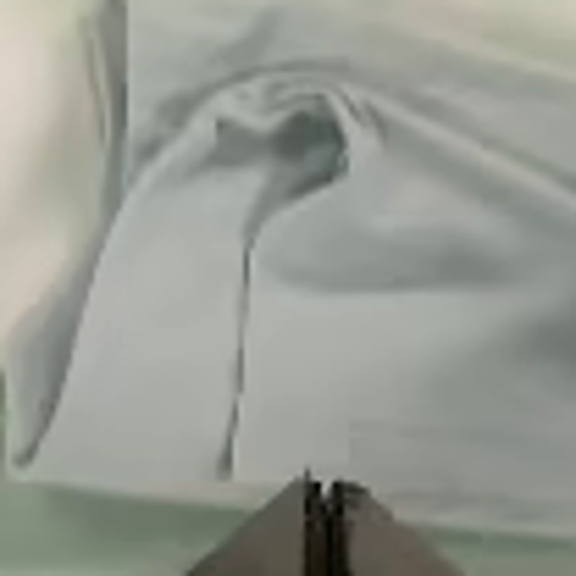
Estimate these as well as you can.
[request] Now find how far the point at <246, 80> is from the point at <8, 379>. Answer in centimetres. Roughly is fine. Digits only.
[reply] 13
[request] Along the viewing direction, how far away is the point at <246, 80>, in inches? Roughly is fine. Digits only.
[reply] 18
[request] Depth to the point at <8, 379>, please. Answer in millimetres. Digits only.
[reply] 432
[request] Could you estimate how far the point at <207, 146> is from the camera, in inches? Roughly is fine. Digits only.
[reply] 18
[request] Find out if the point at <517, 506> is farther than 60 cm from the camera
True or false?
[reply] false
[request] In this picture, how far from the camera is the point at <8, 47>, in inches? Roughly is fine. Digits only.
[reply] 17
